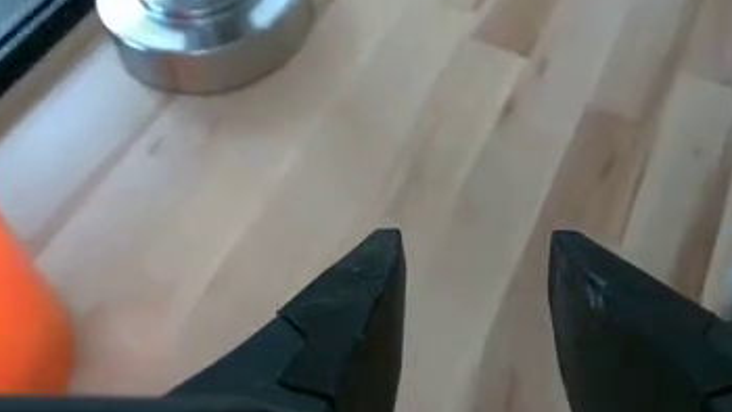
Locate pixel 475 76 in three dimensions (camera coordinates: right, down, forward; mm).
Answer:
(67, -79, 405)

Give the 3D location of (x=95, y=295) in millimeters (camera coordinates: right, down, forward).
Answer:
(-133, 43, 351)

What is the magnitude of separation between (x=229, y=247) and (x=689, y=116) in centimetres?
27.0

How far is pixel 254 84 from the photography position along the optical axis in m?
0.413

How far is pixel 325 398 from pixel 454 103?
350mm

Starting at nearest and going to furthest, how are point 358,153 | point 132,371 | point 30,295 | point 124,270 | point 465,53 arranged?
1. point 30,295
2. point 132,371
3. point 124,270
4. point 358,153
5. point 465,53

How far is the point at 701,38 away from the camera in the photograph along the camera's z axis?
407mm

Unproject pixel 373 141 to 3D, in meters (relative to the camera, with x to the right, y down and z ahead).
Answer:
(0.005, -0.037, 0.386)

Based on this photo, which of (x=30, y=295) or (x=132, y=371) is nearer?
(x=30, y=295)

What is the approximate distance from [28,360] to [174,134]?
0.502 feet

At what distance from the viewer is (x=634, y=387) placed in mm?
73

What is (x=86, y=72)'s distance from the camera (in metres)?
0.428

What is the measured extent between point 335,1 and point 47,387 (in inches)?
11.02

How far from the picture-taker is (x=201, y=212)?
14.61 inches

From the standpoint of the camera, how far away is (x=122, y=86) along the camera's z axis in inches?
16.55

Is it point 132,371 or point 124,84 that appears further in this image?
point 124,84

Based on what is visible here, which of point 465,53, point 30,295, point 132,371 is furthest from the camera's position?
point 465,53

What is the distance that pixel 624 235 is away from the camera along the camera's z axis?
34.4cm

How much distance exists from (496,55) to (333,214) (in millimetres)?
147

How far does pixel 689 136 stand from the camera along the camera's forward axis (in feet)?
1.219

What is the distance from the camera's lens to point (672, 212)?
0.349m

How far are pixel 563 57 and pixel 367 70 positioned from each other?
123mm

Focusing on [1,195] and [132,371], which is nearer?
[132,371]
